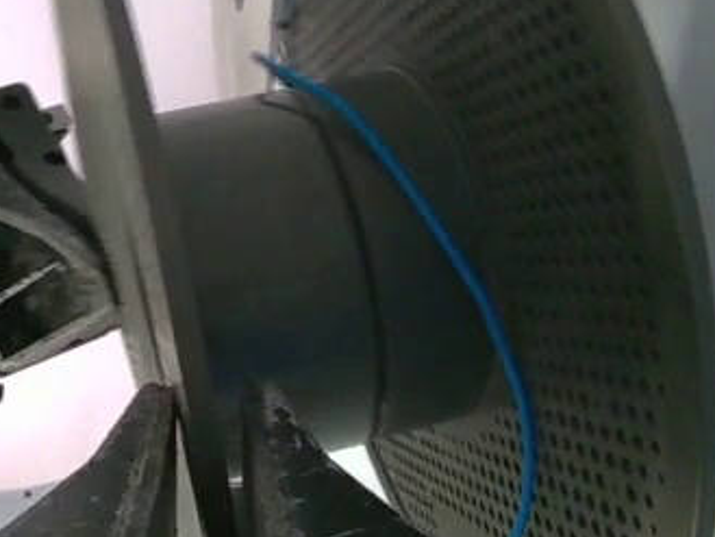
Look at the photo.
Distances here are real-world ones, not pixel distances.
point-to-point distance the spot at pixel (x=433, y=361)–the spot at pixel (x=22, y=461) ... 86.9 cm
depth at the spot at pixel (x=374, y=294) ... 21.6 cm
the spot at pixel (x=22, y=461) camera range ... 97.7 cm
